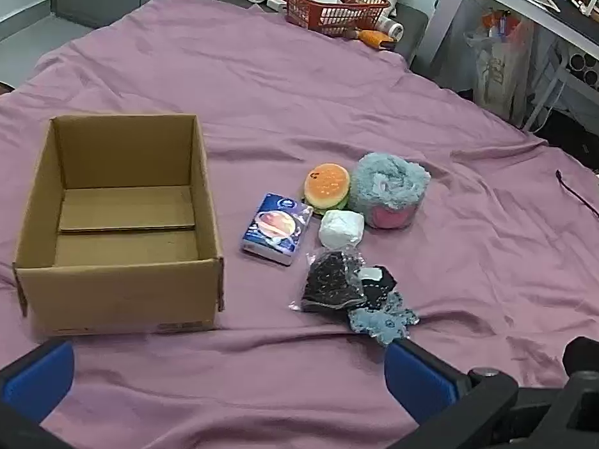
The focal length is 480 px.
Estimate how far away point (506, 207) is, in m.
0.574
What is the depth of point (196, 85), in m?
0.653
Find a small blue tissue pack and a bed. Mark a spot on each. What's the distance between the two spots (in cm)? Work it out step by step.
Small blue tissue pack: pixel (276, 228), depth ≈ 46.6 cm
Bed: pixel (461, 160), depth ≈ 61.3 cm
Offset in the image plane ≈ 29.5 cm
Depth offset = 61.3 − 46.6 = 14.7 cm
Total distance = √(offset in the image plane² + depth offset²) = √(29.5² + 14.7²) = 33.0 cm
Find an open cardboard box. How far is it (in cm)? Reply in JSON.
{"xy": [119, 224], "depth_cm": 47.1}
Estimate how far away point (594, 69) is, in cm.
84.4
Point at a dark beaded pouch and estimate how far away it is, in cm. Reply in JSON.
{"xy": [331, 282], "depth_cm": 40.9}
